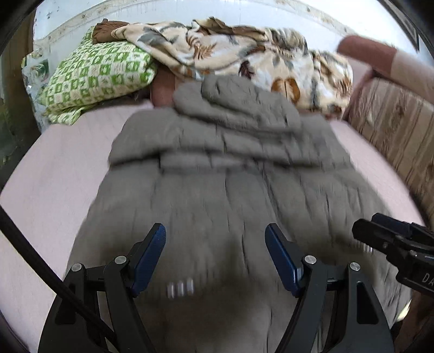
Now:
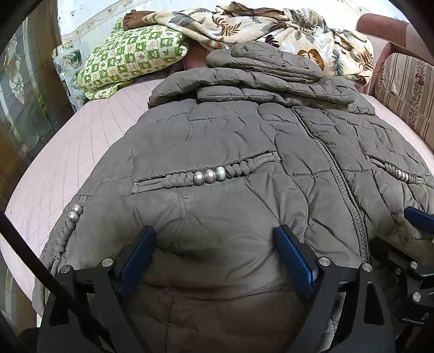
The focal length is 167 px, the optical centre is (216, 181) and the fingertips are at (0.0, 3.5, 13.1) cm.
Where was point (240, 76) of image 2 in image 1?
[208, 143]
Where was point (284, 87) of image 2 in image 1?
[257, 154]
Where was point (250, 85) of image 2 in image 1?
[219, 153]
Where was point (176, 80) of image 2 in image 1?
[136, 141]
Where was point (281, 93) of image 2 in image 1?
[253, 160]
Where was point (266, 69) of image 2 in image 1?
[239, 127]
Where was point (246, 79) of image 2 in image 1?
[215, 147]
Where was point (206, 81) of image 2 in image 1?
[169, 146]
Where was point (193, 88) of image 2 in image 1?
[155, 152]
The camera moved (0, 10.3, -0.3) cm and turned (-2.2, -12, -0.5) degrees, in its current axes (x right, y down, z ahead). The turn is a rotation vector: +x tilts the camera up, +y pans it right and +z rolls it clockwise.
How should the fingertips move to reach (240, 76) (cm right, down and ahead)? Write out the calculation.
In image 1: (208, 143)
Lens distortion: too large to triangulate
Depth ≈ 22.4 cm
Right of the camera ≈ 3.8 cm
Down from the camera ≈ -16.4 cm
Offset = (right, down, depth) − fingertips = (3.8, -16.4, 22.4) − (0.0, 3.5, 13.1) = (3.8, -19.9, 9.3) cm
Is that point where the fingertips would close? no
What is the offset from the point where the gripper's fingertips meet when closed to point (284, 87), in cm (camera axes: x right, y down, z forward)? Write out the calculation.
In image 1: (257, 154)
Lens distortion: too large to triangulate
Depth ≈ 21.7 cm
Right of the camera ≈ 10.8 cm
Down from the camera ≈ -14.7 cm
Offset = (right, down, depth) − fingertips = (10.8, -14.7, 21.7) − (0.0, 3.5, 13.1) = (10.8, -18.2, 8.6) cm
Is that point where the fingertips would close? no
